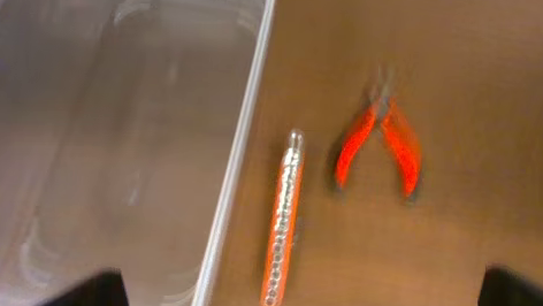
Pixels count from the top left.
(1) If I'm looking through this camera, how far away is the surface at (346, 148) in centimetres? A rough figure will do. Return JSON.
Solution: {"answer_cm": 32}
(2) depth of the surface at (524, 10)
In centimetres, please. A rough figure will do. Return JSON.
Solution: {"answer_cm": 38}
(3) Find the depth of the surface at (305, 223). In centimetres, please. A rough figure will do. Return JSON.
Solution: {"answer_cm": 31}
(4) In this picture, how far from the camera is the surface at (43, 7) in centimetres? A rough figure will do. Return JSON.
Solution: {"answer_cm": 39}
